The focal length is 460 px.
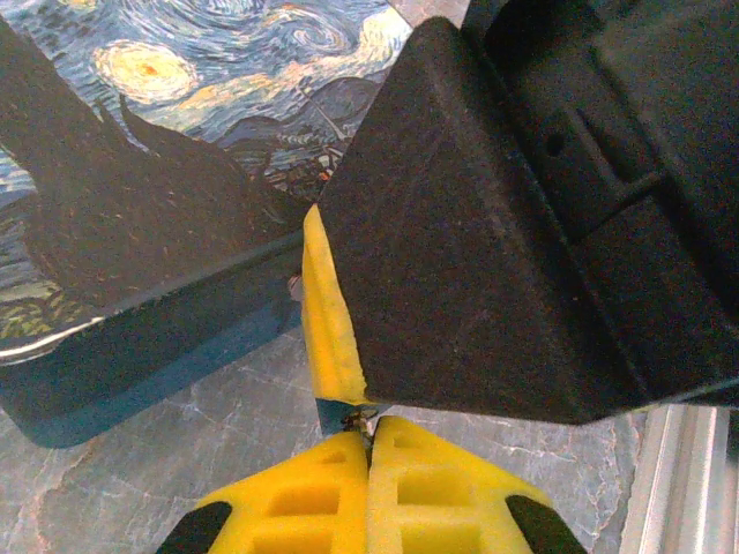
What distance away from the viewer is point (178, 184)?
0.099 m

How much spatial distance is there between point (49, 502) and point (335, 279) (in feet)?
0.363

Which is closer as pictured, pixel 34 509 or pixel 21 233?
pixel 21 233

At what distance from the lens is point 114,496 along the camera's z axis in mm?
127

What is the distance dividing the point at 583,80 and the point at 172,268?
7.7cm

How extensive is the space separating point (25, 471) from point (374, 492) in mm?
113

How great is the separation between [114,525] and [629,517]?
7.61 inches

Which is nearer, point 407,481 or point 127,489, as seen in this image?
point 407,481

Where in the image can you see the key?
[365,420]

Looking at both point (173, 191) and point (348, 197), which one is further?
point (173, 191)

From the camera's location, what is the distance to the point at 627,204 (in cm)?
4.7

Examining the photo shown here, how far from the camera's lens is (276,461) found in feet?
0.488

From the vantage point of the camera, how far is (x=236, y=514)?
6.1cm

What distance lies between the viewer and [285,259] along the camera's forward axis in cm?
10.8

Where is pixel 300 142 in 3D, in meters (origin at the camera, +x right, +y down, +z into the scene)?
(-0.017, -0.036, 0.122)

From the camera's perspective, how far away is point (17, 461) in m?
0.124

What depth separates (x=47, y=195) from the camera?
87 millimetres

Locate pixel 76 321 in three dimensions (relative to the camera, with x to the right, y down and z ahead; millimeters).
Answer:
(-50, 8, 79)
